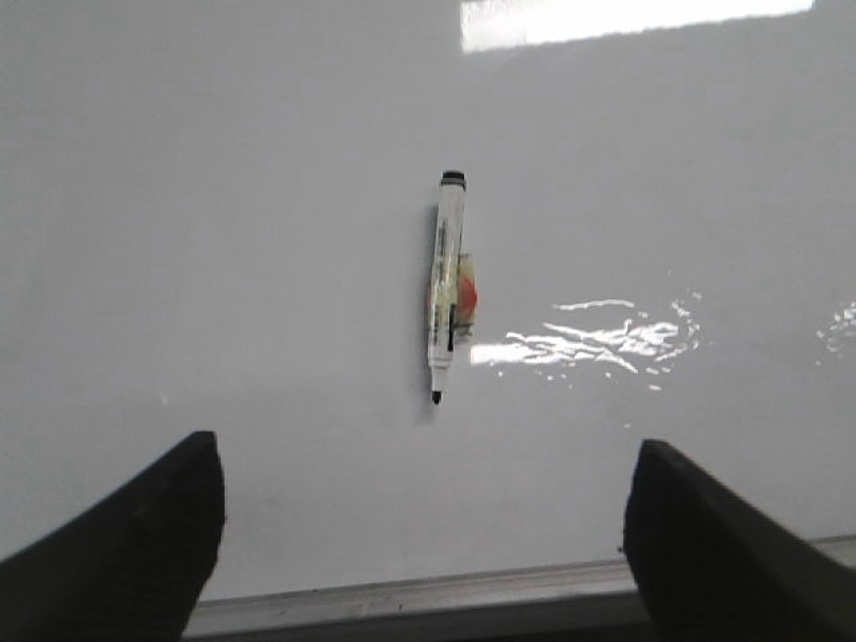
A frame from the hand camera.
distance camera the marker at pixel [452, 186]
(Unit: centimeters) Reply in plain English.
I'd say 38.3 cm.
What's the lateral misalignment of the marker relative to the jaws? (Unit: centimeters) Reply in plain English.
Roughly 1.8 cm right.
